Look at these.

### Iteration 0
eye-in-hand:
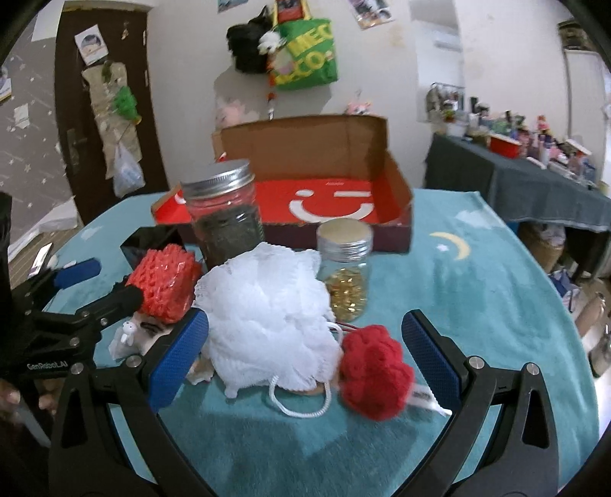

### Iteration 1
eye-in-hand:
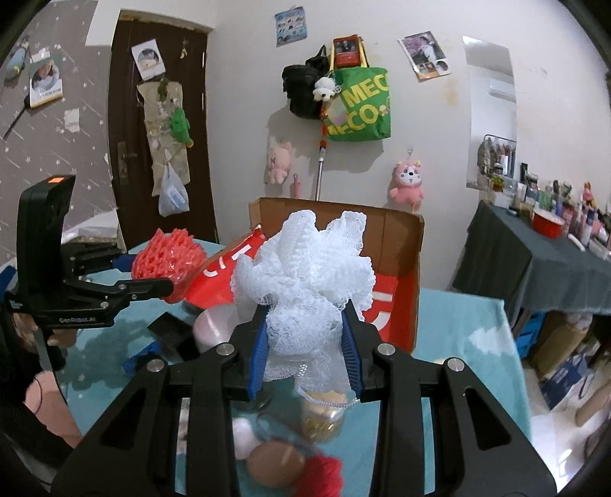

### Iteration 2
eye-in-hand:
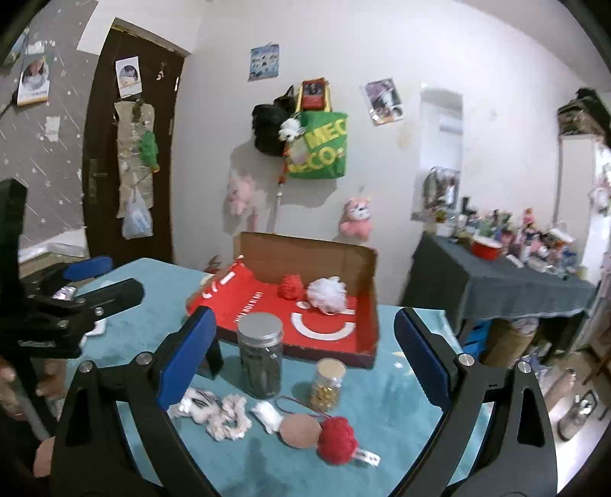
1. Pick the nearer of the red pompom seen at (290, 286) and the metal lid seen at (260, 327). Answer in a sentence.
Of the red pompom seen at (290, 286) and the metal lid seen at (260, 327), the shallower in depth is the metal lid.
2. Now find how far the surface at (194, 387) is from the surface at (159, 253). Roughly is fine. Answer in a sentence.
distance from the surface at (159, 253) to the surface at (194, 387) is roughly 163 cm
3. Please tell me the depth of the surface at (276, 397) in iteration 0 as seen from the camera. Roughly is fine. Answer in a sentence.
The surface at (276, 397) in iteration 0 is at a depth of 14 cm.
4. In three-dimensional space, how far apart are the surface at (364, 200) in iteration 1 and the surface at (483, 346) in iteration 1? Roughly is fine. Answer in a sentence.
Measured point to point, the surface at (364, 200) in iteration 1 and the surface at (483, 346) in iteration 1 are 111 cm apart.
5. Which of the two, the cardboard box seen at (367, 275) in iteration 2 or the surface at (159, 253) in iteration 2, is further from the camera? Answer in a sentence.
Of the two, the cardboard box seen at (367, 275) in iteration 2 and the surface at (159, 253) in iteration 2, the farther is the surface at (159, 253) in iteration 2.
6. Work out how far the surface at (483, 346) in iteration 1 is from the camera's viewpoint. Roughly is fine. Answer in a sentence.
Measured from the camera, the surface at (483, 346) in iteration 1 is 26 cm away.
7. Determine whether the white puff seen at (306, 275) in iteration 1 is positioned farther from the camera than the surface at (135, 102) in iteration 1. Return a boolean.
False
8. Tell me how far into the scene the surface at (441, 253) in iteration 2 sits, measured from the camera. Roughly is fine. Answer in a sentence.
The depth of the surface at (441, 253) in iteration 2 is 100 cm.
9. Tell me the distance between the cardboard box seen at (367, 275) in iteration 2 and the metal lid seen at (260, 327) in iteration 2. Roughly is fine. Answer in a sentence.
From the cardboard box seen at (367, 275) in iteration 2 to the metal lid seen at (260, 327) in iteration 2 it is 37 cm.
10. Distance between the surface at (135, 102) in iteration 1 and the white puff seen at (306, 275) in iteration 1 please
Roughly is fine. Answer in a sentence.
Measured in 3D, the distance from the surface at (135, 102) in iteration 1 to the white puff seen at (306, 275) in iteration 1 is 156 cm.
